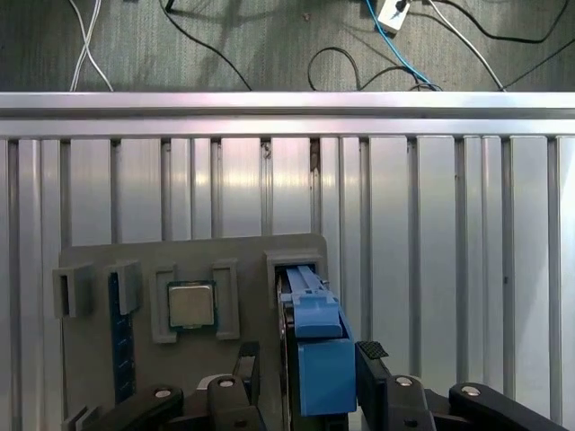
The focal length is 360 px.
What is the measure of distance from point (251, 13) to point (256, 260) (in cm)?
109.0

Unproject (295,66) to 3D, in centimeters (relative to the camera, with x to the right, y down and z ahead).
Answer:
(3.1, -48.5, 112.8)

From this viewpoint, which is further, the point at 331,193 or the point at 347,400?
the point at 331,193

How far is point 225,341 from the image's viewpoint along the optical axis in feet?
0.898

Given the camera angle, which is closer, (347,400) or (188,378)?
(347,400)

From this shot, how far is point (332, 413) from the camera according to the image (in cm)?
12.9

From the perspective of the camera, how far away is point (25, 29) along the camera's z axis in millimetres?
1099

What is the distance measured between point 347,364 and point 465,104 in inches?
9.91

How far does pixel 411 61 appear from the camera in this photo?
114.7 cm

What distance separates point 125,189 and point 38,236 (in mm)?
78

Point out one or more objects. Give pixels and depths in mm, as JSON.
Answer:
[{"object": "slatted metal table", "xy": [431, 269], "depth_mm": 292}, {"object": "blue strip", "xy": [122, 338], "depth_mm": 259}, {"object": "disk", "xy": [316, 345], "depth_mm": 127}, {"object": "small square silver chip", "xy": [192, 303], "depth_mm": 263}]

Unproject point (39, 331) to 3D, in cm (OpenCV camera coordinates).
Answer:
(-19.4, 8.9, 27.9)

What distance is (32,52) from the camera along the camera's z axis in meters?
1.100

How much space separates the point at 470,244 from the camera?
29.4cm

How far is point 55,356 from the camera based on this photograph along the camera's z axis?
11.00 inches

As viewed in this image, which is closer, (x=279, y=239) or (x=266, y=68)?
(x=279, y=239)

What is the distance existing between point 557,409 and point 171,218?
0.357m

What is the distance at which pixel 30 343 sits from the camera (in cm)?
27.9
